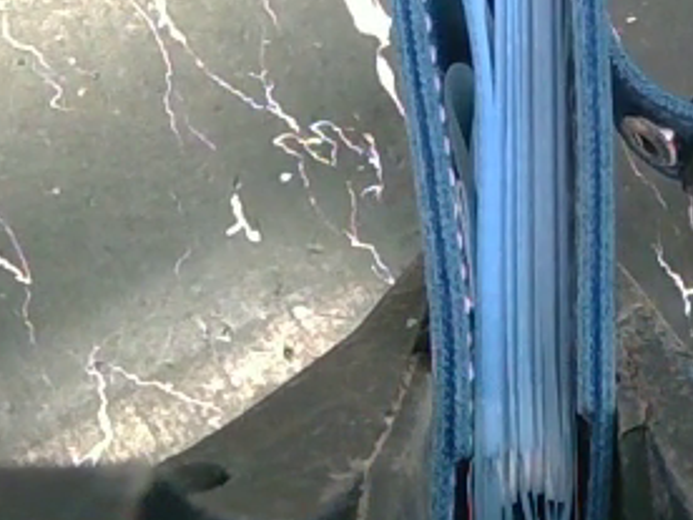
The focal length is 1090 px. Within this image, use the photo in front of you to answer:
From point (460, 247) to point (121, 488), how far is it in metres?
0.059

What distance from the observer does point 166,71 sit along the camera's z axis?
1.113 ft

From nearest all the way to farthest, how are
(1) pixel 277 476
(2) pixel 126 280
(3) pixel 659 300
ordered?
(1) pixel 277 476 → (2) pixel 126 280 → (3) pixel 659 300

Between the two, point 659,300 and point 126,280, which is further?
point 659,300

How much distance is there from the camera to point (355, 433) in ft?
0.289

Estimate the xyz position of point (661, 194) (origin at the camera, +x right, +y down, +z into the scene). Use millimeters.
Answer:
(122, -25, 408)

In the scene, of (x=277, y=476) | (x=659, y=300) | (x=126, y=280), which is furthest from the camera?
(x=659, y=300)

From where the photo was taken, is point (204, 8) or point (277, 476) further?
point (204, 8)

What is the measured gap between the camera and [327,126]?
0.358 m

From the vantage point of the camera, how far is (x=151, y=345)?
33.9 centimetres

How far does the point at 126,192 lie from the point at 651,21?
0.678 ft

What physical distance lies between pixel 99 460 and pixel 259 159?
9.9 centimetres

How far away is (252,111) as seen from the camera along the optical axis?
1.145 feet

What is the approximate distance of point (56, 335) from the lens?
330 millimetres

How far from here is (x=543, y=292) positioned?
95 millimetres

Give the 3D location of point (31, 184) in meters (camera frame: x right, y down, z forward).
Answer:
(-0.087, -0.022, 0.327)

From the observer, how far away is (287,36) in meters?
0.353

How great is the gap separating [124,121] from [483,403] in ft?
0.847

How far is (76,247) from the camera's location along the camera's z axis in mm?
331

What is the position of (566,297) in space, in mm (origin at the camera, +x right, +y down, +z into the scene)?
(20, 3, 95)

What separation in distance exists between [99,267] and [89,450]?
0.171 feet

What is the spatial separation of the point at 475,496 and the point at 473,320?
0.015m
